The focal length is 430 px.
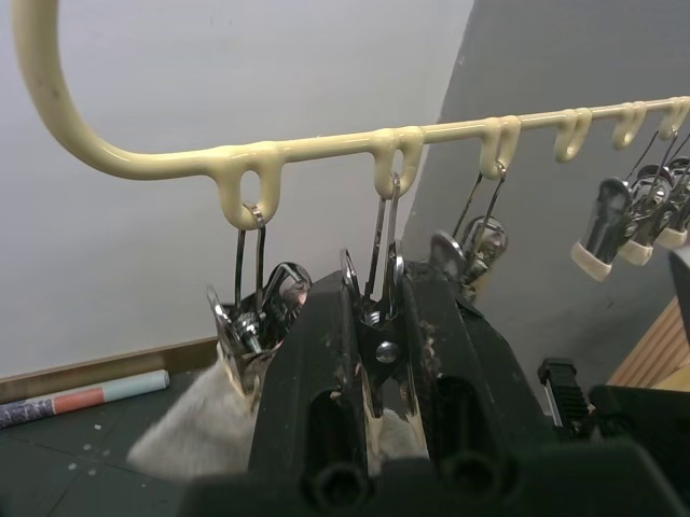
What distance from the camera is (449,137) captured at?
0.133 m

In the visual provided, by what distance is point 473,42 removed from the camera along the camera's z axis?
2.853 feet

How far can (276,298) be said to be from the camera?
0.460ft

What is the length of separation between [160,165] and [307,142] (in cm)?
3.4

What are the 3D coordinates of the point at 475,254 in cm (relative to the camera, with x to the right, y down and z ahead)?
(5.4, 0.1, 19.7)

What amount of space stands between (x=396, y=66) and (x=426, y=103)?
12.1 centimetres

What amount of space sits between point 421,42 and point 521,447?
925 mm

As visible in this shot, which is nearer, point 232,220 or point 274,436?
point 274,436

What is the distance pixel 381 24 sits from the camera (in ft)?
2.648

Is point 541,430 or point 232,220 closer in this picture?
point 541,430

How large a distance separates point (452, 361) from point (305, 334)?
2.6 centimetres

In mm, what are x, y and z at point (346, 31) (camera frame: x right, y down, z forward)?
(-18, -400, 784)

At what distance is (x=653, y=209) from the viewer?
7.59 inches

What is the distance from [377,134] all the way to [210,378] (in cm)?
10.7

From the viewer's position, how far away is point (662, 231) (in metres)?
0.203

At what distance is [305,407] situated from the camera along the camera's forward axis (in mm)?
66

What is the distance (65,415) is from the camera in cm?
91.5

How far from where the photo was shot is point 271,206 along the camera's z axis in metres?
0.111

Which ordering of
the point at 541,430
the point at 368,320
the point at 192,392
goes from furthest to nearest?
the point at 192,392 → the point at 368,320 → the point at 541,430

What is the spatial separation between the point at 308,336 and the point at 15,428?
43.07 inches

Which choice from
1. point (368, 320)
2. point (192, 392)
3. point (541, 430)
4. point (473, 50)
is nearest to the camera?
point (541, 430)

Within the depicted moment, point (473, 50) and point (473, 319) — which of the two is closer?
point (473, 319)

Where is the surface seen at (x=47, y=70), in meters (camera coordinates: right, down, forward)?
(-0.055, -0.032, 0.076)
